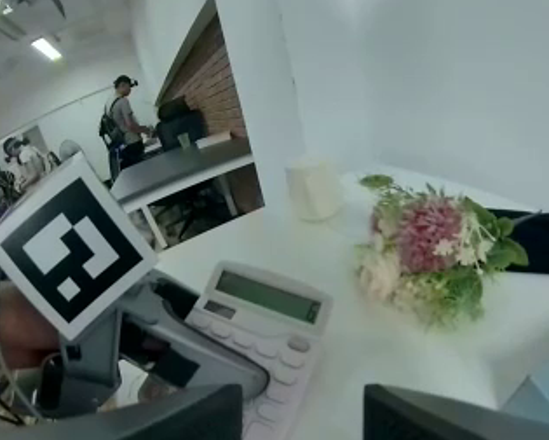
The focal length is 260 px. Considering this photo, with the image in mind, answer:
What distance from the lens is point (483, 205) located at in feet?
1.147

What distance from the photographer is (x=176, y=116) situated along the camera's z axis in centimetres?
242.7

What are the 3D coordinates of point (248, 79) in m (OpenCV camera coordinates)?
(-0.088, -0.445, 0.797)

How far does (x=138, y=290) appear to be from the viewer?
15.2cm

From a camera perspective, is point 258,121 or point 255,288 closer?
point 255,288

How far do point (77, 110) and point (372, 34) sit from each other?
559.9 cm

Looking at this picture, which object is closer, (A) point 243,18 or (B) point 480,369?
(B) point 480,369

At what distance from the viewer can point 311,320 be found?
19.7cm

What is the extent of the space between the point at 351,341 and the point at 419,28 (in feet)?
1.890

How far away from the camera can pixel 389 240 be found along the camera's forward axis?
24.0 centimetres

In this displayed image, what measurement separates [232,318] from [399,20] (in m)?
0.628

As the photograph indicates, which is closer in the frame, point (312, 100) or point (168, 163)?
point (312, 100)

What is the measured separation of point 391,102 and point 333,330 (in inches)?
21.69

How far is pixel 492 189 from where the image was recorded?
1.299 ft

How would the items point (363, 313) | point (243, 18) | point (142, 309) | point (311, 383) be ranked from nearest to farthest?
point (142, 309), point (311, 383), point (363, 313), point (243, 18)

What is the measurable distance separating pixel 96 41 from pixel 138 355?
19.473 feet

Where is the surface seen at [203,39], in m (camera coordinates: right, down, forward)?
(-0.478, -1.178, 1.556)

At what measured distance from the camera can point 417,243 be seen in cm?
19.7

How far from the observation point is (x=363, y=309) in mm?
240

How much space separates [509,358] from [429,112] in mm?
492

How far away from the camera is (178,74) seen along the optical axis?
253.5 cm

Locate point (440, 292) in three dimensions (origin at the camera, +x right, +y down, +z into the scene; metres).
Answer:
(0.145, 0.061, 0.197)

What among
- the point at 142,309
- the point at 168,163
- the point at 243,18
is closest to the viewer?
the point at 142,309
